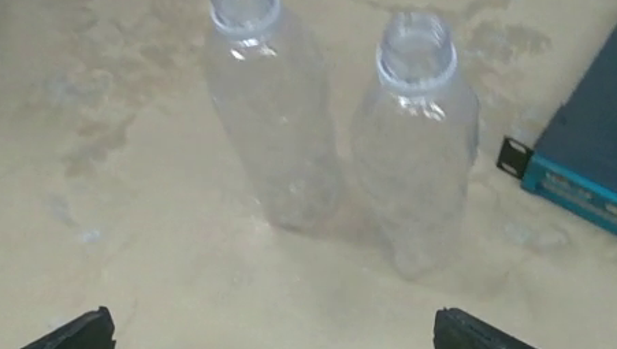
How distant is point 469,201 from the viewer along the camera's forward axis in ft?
1.371

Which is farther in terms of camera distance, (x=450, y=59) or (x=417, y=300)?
(x=417, y=300)

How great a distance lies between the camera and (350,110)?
46.6 centimetres

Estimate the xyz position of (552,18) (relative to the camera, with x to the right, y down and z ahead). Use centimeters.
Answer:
(19.2, -12.3, 47.8)

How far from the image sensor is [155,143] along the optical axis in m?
0.477

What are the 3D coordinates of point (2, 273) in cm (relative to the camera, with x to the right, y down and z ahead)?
(-23.5, 7.6, 44.3)

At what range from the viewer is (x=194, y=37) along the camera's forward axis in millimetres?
524

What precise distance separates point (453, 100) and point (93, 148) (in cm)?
33.6

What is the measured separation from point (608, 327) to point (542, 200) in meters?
0.090

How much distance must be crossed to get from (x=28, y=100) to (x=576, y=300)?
46.4 centimetres

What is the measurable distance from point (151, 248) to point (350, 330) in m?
0.159

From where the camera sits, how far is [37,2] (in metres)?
0.574

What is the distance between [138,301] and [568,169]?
11.81 inches

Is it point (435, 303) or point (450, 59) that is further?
point (435, 303)

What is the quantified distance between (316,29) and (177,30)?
0.127 metres

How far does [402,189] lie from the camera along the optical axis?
0.288 m

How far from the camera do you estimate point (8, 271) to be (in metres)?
0.443

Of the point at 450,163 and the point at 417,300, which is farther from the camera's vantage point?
the point at 417,300

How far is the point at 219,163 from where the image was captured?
0.461m

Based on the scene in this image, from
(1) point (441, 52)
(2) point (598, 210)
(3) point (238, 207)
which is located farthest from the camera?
(3) point (238, 207)

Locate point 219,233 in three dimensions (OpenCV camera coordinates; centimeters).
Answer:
(-6.6, 4.3, 43.3)

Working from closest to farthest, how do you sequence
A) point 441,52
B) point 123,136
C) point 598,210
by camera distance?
point 441,52, point 598,210, point 123,136

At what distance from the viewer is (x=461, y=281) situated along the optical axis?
0.394 metres
